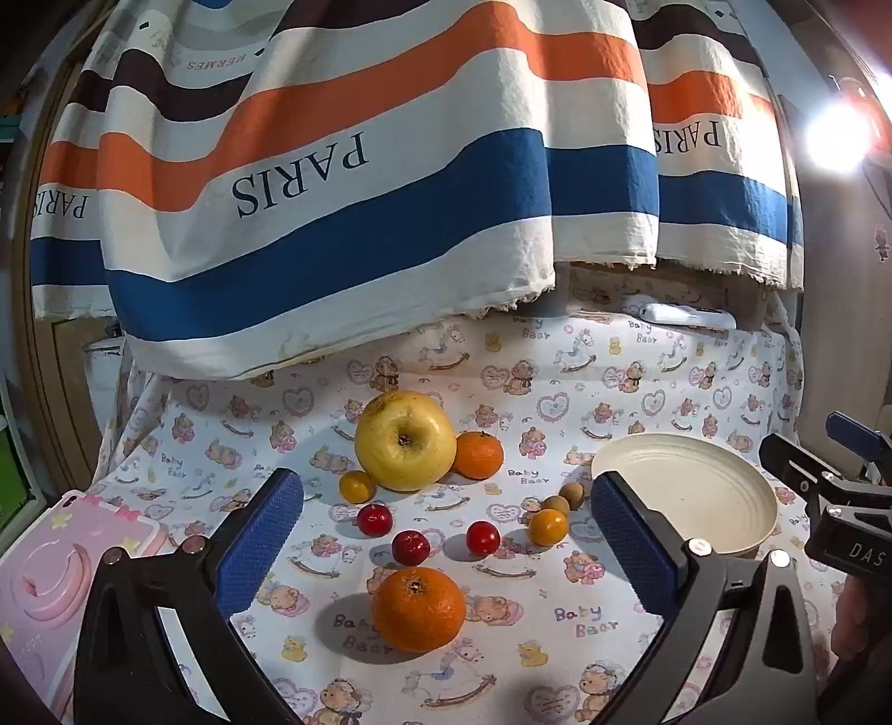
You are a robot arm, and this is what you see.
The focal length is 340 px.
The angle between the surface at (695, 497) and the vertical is 88°.
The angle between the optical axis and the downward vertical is 75°.
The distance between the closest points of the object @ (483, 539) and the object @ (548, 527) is 2.2 centimeters.
